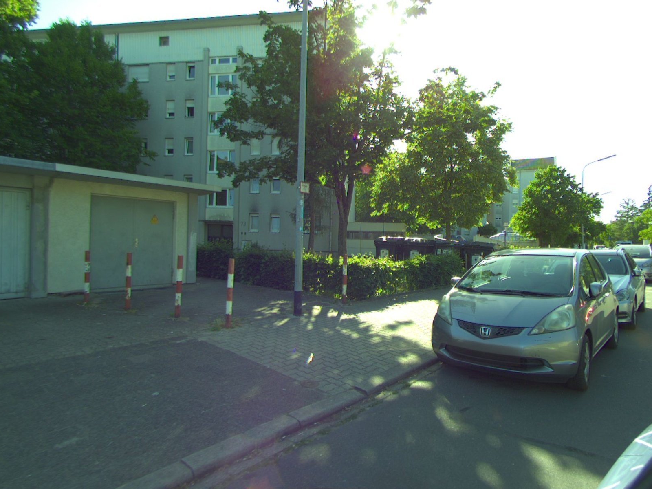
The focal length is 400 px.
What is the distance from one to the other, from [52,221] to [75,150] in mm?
21723

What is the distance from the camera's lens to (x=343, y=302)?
8746 millimetres

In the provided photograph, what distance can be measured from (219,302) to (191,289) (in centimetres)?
224

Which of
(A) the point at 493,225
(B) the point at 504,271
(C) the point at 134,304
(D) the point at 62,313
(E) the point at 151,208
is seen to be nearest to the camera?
(B) the point at 504,271

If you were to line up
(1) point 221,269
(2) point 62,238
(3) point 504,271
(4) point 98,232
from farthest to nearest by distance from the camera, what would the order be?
(1) point 221,269 → (4) point 98,232 → (2) point 62,238 → (3) point 504,271

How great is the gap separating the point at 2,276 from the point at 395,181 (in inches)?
699

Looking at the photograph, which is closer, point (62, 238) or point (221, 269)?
point (62, 238)

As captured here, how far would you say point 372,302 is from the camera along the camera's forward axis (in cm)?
911

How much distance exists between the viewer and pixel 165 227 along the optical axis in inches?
432

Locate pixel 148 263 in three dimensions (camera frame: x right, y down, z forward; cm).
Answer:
(-468, 48, 1064)

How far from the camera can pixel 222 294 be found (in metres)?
9.74

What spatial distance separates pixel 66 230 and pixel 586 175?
39.1 m

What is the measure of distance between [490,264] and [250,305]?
4775mm

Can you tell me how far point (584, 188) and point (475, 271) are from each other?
96.7ft

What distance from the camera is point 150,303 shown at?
329 inches

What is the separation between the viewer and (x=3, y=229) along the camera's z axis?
8.33 metres

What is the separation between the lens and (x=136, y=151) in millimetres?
24588

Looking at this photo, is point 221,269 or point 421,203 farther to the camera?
point 421,203

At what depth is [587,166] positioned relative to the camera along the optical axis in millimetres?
35287

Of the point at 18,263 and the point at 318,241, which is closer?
the point at 18,263

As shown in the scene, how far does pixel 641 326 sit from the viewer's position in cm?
776

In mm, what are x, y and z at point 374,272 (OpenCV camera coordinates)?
(1184, 655, 9815)

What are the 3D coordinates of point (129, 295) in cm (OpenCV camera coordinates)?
(-452, 112, 930)
